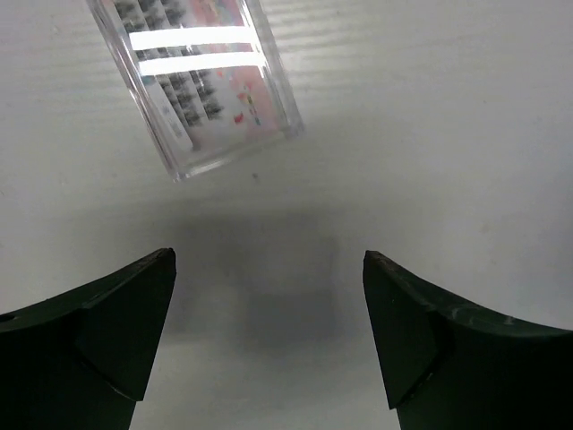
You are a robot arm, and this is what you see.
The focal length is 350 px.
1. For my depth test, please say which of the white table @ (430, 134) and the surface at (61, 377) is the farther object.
The white table @ (430, 134) is the more distant one.
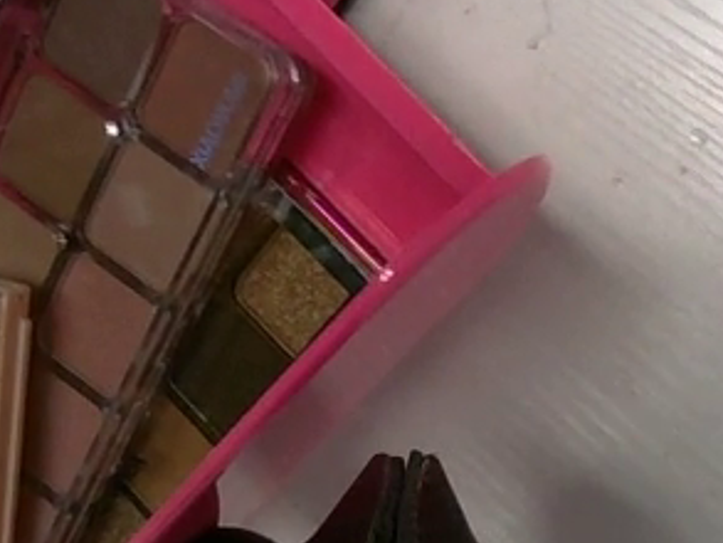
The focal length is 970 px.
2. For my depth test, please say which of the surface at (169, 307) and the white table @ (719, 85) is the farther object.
The white table @ (719, 85) is the more distant one.
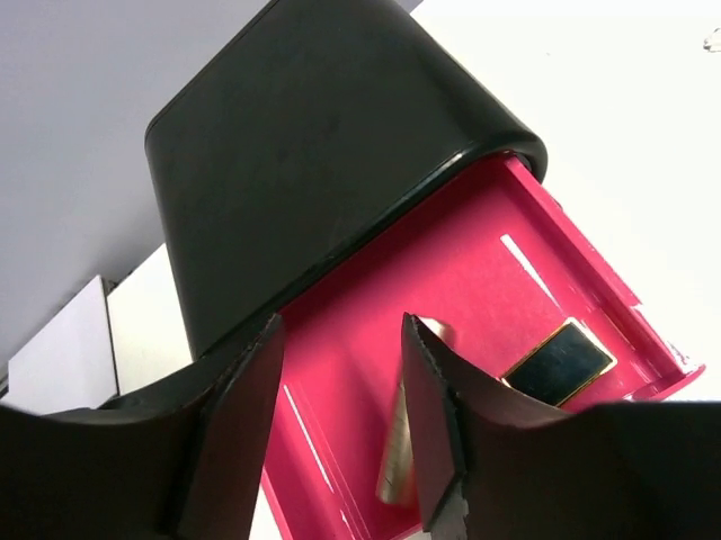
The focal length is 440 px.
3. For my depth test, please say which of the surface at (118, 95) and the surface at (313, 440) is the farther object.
The surface at (118, 95) is the more distant one.
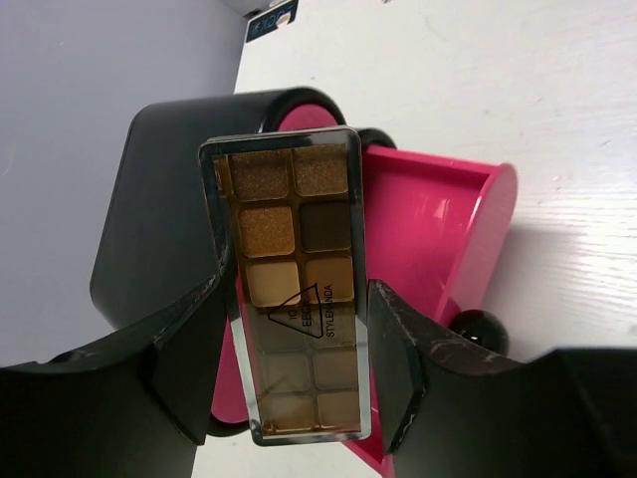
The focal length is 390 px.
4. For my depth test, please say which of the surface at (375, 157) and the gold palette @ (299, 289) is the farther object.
The surface at (375, 157) is the more distant one.
